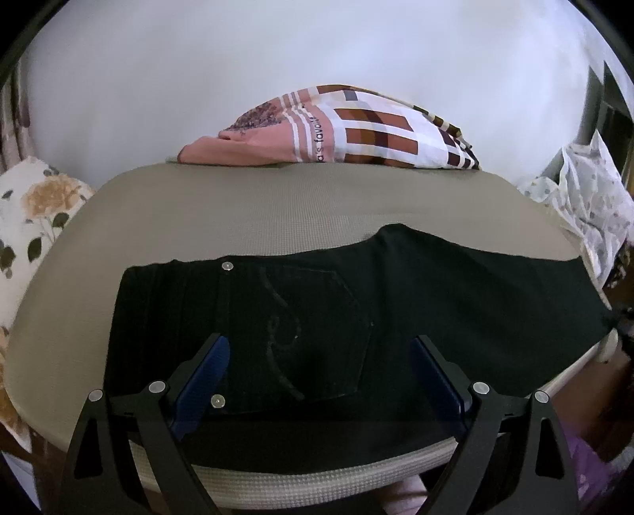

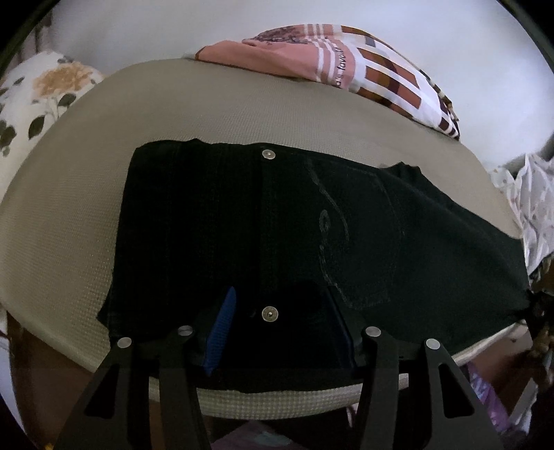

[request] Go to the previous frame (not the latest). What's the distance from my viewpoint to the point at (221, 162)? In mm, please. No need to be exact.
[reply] Close to 443 millimetres.
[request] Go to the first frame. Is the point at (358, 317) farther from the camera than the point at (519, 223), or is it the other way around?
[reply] Farther: the point at (519, 223)
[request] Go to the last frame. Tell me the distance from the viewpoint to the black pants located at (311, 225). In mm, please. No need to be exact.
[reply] Approximately 138 millimetres.
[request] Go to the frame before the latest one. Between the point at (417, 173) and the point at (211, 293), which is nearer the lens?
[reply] The point at (211, 293) is in front.
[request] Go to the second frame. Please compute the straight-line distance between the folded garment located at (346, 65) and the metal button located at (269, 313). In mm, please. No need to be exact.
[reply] I get 441 millimetres.
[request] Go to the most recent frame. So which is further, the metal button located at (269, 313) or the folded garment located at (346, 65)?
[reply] The folded garment is more distant.
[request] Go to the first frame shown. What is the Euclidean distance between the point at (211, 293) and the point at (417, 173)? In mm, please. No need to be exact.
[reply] Straight line: 476 millimetres.
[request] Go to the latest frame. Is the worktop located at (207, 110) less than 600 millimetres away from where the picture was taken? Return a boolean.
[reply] True
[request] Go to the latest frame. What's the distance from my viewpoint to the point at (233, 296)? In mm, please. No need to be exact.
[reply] The depth is 111 millimetres.
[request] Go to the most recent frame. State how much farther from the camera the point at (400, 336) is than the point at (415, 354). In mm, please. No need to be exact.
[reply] 73 millimetres behind.
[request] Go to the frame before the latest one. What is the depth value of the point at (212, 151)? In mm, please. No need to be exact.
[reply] Somewhere near 431 millimetres.
